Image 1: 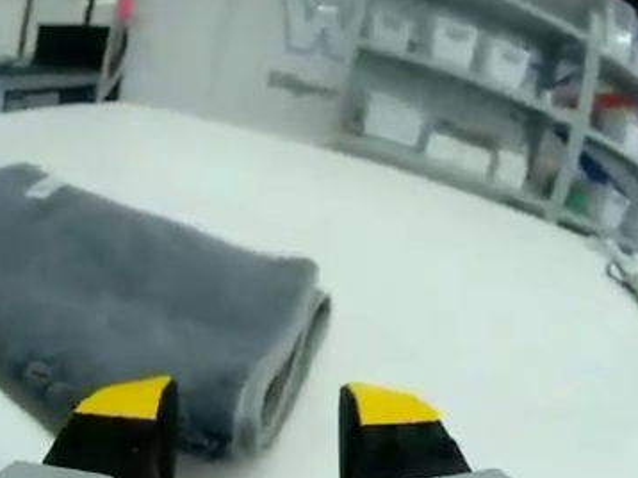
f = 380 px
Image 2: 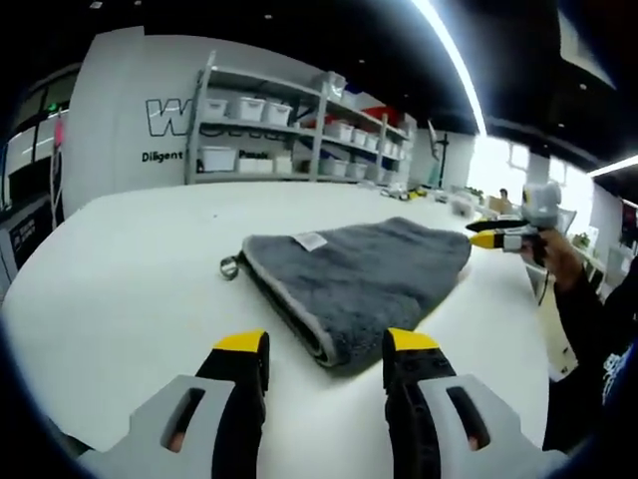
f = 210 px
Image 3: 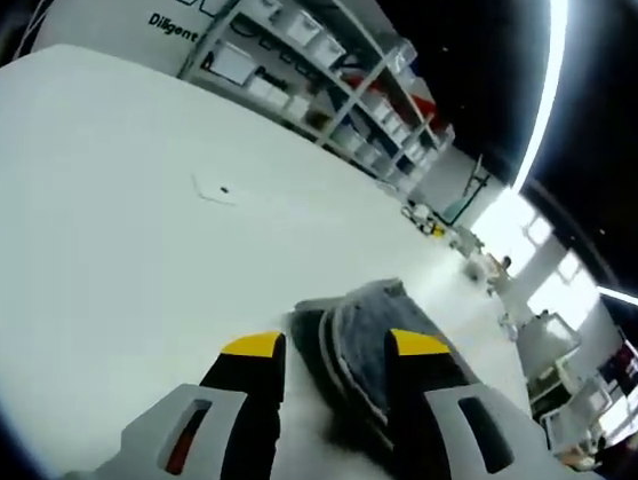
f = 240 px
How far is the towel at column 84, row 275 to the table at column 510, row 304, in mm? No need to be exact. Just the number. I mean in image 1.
424
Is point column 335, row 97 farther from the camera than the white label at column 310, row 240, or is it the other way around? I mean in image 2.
point column 335, row 97
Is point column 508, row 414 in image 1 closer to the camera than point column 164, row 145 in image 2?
Yes
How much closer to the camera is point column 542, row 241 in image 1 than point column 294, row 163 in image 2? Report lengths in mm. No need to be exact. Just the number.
2285
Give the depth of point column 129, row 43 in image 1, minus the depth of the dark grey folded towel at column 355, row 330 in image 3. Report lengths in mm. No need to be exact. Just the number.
2138
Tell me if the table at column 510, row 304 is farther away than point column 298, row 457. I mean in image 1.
Yes
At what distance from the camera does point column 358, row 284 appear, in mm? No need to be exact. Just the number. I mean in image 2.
188
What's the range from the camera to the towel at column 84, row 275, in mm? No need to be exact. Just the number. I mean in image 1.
198
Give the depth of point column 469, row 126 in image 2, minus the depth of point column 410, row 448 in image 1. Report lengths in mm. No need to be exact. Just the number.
3947
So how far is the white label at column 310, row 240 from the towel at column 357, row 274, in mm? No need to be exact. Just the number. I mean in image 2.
78
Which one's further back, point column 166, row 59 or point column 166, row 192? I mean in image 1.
point column 166, row 59
